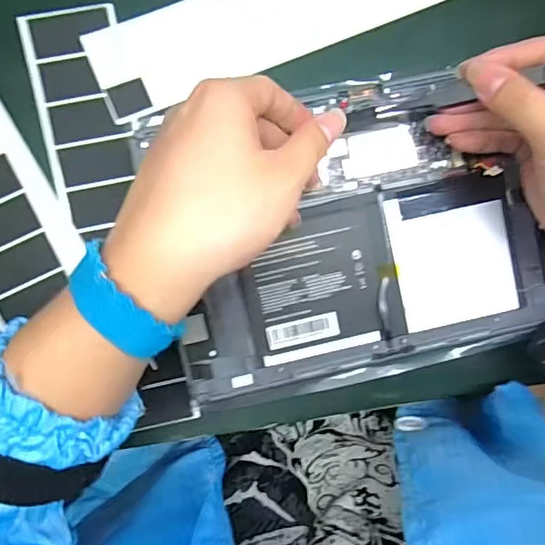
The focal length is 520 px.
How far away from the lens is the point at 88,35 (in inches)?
12.79

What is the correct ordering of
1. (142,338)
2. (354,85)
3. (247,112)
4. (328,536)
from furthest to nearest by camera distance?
(354,85)
(328,536)
(247,112)
(142,338)

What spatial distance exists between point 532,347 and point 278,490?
177mm

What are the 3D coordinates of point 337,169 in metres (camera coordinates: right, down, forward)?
(0.040, -0.063, 0.315)

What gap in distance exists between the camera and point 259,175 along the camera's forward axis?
219 mm

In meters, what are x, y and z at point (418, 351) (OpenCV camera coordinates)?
(0.093, 0.050, 0.325)

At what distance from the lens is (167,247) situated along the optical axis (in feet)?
0.675

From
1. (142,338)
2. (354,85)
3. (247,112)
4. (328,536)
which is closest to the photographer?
(142,338)

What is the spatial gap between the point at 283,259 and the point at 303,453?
0.128 meters

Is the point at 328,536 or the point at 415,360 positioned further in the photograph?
the point at 415,360

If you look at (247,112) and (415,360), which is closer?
(247,112)

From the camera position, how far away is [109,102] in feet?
1.081

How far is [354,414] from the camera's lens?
1.194 ft

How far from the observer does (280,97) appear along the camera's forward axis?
0.263m

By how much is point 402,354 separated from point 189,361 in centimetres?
13.3

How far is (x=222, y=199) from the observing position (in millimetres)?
212

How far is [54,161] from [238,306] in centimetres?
14.8

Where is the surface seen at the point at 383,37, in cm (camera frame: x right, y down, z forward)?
(7.3, -15.5, 33.8)

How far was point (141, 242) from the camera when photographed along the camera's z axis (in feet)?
0.675

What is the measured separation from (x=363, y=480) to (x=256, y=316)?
0.378 feet

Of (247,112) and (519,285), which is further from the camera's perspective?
(519,285)

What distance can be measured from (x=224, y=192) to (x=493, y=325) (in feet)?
0.673

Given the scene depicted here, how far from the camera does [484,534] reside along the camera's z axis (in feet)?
0.684
